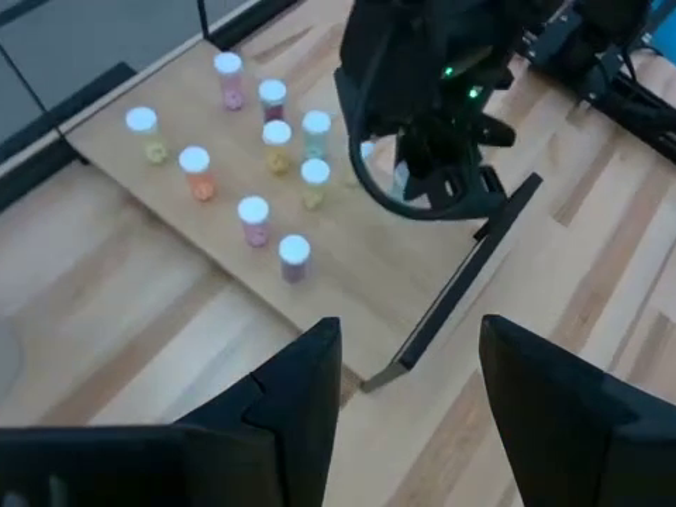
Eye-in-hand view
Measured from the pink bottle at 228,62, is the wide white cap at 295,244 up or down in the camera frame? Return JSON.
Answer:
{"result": "down"}
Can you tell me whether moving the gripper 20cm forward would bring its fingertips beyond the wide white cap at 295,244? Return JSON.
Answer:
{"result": false}
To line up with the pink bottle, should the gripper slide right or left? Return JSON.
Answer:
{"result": "left"}
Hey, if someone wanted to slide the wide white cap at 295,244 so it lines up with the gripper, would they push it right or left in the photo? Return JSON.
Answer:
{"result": "right"}
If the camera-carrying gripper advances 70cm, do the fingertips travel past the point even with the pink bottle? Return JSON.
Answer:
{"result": true}
